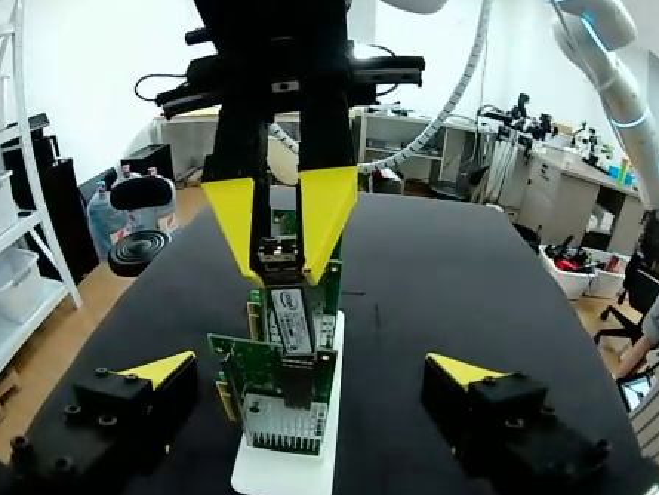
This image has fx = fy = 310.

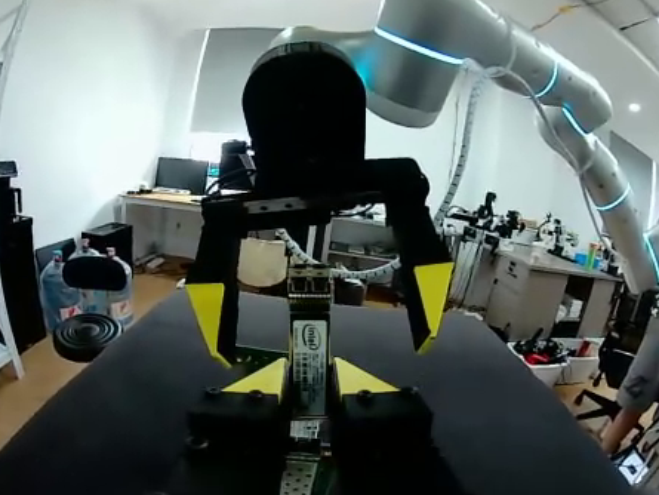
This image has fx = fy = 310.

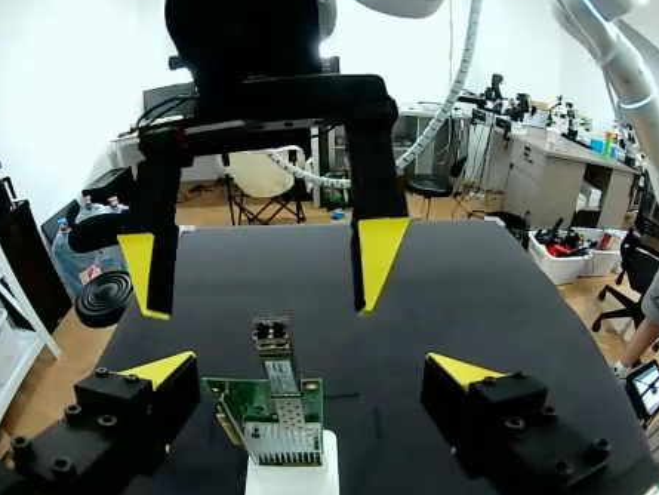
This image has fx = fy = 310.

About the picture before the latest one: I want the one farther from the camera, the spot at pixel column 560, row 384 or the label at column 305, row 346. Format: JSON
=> {"value": "spot at pixel column 560, row 384"}
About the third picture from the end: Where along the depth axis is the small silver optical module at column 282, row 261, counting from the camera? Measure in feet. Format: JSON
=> {"value_ft": 0.4}
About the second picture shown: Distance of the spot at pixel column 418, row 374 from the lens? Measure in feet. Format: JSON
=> {"value_ft": 1.4}
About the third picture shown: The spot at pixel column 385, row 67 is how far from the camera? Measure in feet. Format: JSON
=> {"value_ft": 7.9}
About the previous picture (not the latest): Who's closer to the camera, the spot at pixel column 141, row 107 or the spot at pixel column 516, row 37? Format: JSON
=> {"value": "spot at pixel column 516, row 37"}
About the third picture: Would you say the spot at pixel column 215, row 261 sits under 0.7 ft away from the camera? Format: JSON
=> {"value": false}
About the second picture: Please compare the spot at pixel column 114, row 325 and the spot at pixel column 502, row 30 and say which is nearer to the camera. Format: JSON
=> {"value": "spot at pixel column 502, row 30"}
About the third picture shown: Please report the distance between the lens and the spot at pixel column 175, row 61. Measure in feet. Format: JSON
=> {"value_ft": 0.5}
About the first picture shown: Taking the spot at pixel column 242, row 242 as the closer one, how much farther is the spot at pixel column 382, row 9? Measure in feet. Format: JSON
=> {"value_ft": 6.9}
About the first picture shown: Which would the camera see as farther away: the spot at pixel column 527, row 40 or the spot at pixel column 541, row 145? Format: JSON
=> {"value": "spot at pixel column 527, row 40"}
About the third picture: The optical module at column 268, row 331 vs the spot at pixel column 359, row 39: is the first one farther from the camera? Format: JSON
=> {"value": false}
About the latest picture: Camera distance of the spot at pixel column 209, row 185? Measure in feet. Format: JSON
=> {"value_ft": 9.8}
